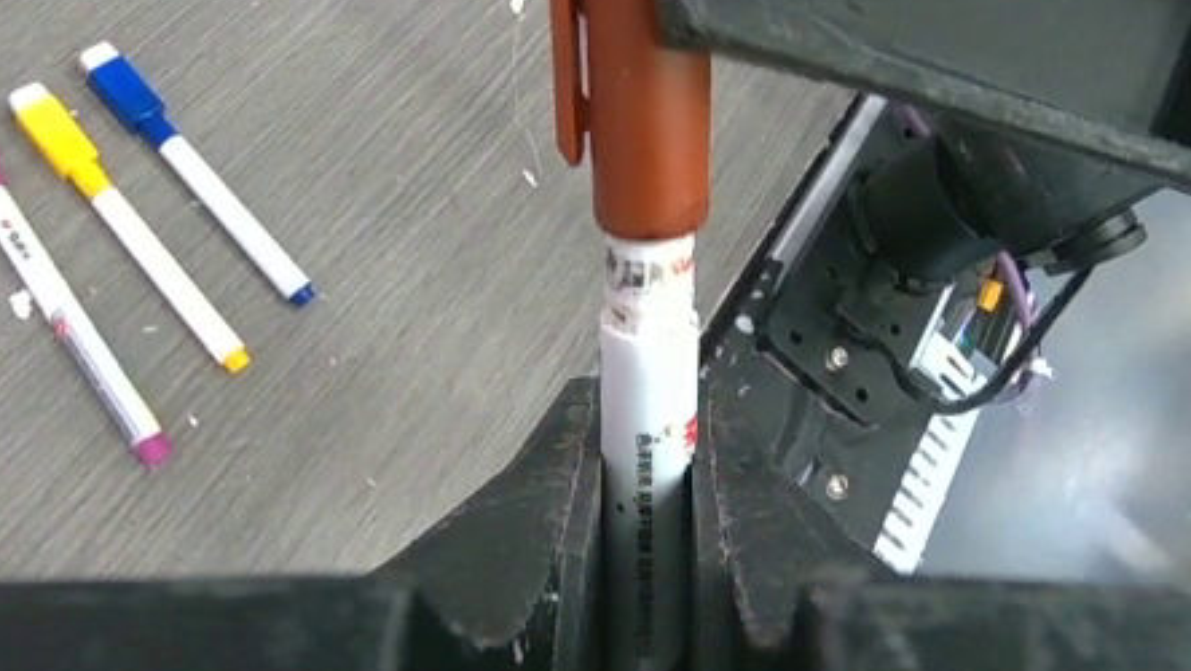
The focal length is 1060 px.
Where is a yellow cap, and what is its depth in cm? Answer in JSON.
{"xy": [44, 119], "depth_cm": 33.5}
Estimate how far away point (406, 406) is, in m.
0.37
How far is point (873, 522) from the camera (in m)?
0.45
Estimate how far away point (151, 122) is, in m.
0.35
